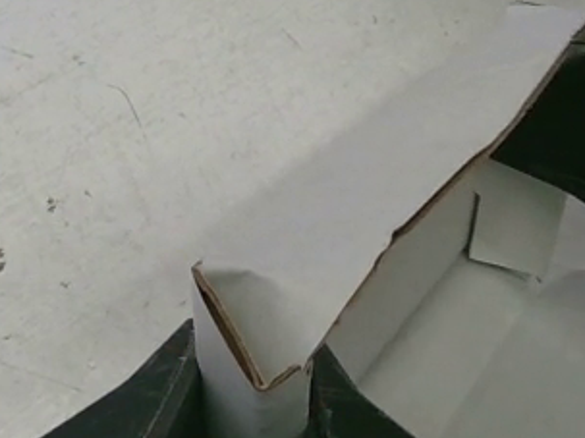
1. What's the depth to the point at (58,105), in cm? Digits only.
26
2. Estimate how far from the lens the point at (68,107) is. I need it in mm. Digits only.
264
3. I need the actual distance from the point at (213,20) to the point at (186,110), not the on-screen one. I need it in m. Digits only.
0.04
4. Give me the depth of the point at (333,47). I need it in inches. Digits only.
12
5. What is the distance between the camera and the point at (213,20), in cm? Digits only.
29
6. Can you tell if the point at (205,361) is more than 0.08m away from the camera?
yes
